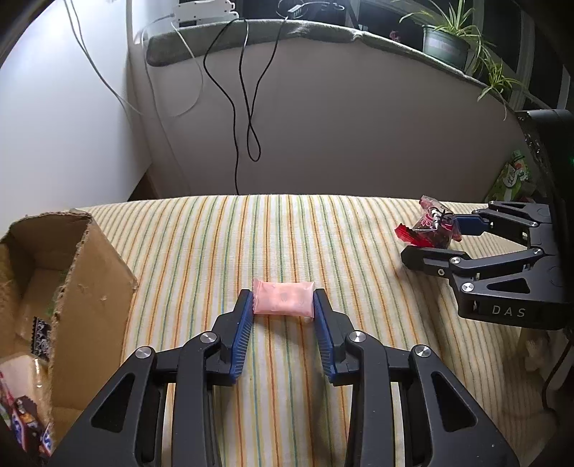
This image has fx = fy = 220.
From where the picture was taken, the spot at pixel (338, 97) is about 38 cm away.
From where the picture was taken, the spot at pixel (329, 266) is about 15 cm away.
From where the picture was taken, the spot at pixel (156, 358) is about 7 cm away.
